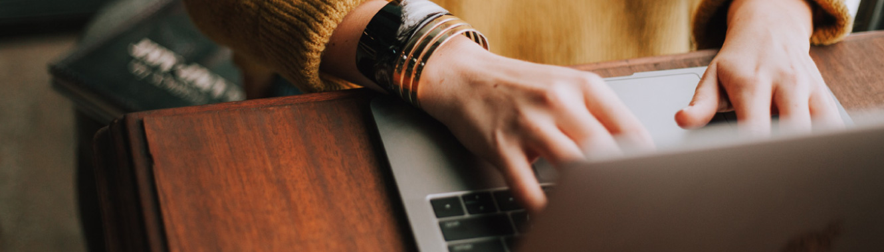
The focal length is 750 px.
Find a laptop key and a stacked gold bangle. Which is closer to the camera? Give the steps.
Laptop key: at (476, 227), depth ≈ 40.7 cm
Stacked gold bangle: at (426, 50), depth ≈ 48.6 cm
Depths: 40.7 < 48.6
Closer to the camera: laptop key
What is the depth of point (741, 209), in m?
0.342
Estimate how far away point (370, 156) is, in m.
0.447
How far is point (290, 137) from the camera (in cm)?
45.0
